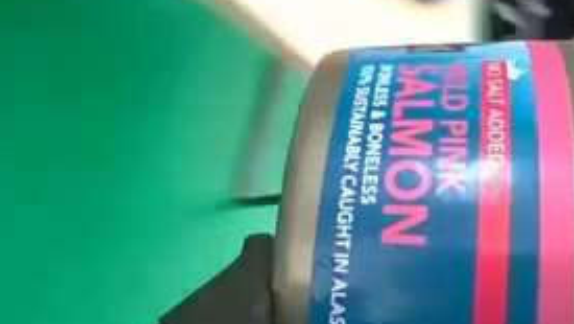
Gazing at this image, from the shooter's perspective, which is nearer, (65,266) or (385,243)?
(385,243)

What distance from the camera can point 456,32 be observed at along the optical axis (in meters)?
0.366

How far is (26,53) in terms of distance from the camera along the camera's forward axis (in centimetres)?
34.3

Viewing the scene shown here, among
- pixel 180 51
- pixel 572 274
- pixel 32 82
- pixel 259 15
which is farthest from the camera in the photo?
pixel 180 51

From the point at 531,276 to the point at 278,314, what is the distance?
1.24 inches

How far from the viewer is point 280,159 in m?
0.477

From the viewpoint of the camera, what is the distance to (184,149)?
412mm

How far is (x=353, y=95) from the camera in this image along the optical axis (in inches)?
3.95

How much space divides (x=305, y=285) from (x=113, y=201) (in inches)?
11.80

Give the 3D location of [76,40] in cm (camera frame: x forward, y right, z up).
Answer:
(36.4, -10.9, 6.3)

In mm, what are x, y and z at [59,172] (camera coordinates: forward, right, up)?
(349, -112, -5)

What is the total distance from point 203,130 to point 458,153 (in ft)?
1.129

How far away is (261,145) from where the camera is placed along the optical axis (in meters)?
0.463

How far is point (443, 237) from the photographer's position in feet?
0.273

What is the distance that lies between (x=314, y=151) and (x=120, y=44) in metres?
0.311

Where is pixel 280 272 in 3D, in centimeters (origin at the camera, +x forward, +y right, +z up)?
(8.7, -0.1, -1.4)

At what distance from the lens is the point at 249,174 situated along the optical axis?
451 millimetres

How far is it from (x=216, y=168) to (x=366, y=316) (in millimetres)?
350

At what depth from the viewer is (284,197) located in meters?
0.094

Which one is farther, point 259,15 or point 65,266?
point 65,266

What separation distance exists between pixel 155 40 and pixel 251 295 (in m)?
0.340

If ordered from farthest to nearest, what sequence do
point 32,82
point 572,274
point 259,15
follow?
1. point 32,82
2. point 259,15
3. point 572,274

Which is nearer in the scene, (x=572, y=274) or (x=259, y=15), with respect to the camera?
(x=572, y=274)
